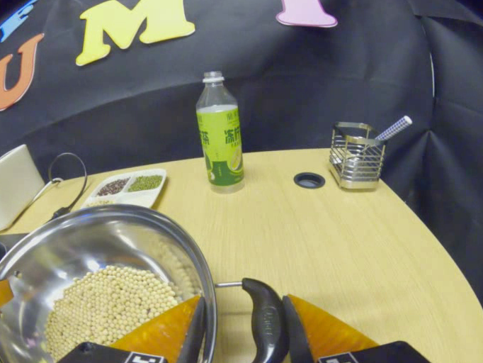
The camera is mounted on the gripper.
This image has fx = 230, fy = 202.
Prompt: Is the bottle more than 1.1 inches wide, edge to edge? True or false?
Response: True

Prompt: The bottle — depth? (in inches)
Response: 11.1

